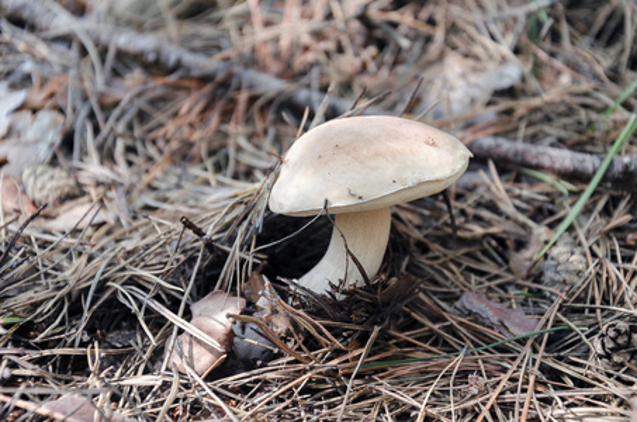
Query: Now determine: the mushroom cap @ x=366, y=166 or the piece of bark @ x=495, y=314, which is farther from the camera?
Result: The piece of bark
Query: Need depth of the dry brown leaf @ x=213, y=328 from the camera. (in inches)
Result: 10 inches
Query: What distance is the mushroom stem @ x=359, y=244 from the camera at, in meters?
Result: 0.26 meters
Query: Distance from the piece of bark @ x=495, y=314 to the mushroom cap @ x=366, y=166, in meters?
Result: 0.09 meters
